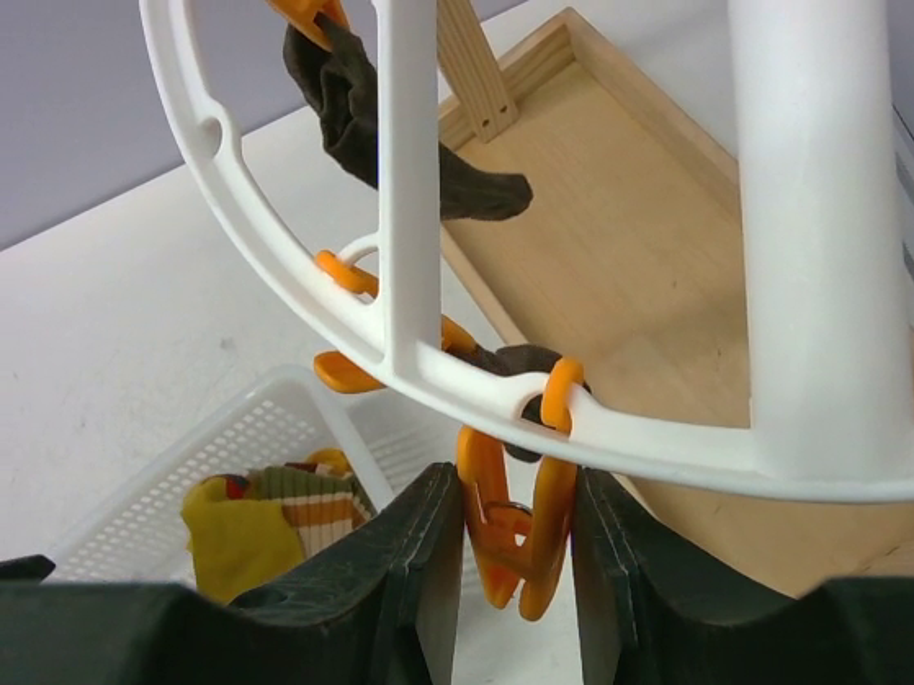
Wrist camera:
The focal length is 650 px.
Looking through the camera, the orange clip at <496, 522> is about 13.9 centimetres away.
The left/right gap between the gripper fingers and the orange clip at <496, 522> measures 0.2 centimetres to the left.
